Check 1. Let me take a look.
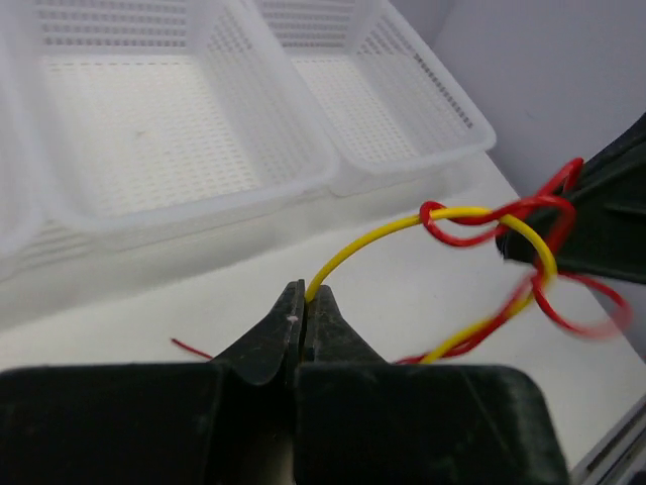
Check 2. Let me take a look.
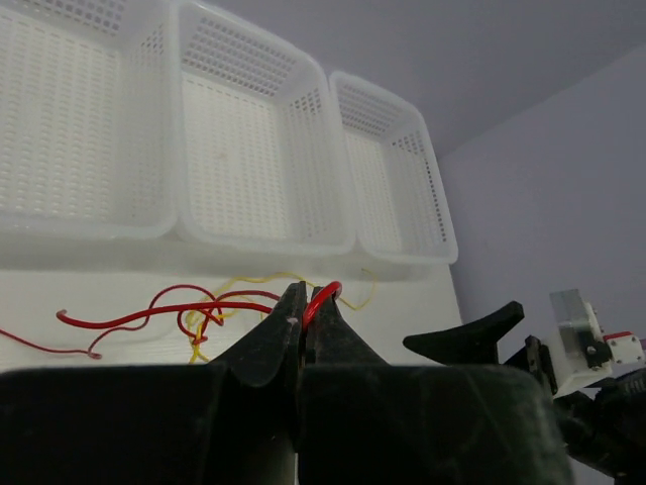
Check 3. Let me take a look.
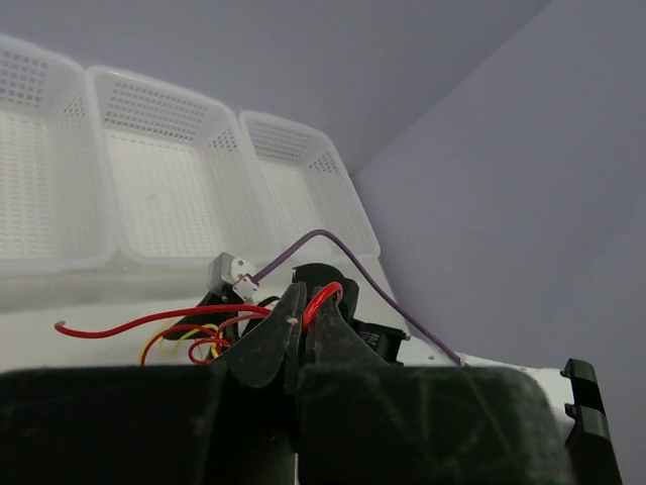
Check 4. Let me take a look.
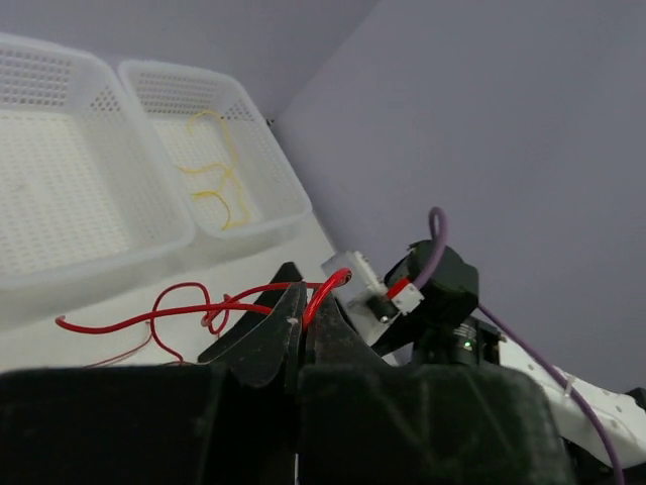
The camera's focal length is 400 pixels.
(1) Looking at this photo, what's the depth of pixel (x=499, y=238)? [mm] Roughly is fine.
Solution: 757 millimetres.
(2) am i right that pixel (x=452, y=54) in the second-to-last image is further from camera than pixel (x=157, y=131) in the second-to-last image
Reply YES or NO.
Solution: YES.
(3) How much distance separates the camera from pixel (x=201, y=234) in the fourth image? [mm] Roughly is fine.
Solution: 586 millimetres.
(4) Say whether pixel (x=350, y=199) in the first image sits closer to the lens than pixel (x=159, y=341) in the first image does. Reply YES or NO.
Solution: NO.
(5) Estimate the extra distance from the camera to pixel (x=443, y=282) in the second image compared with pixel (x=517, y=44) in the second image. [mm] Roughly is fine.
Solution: 195 millimetres.
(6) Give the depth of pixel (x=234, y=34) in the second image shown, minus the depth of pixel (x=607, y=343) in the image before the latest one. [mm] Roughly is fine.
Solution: -149 millimetres.
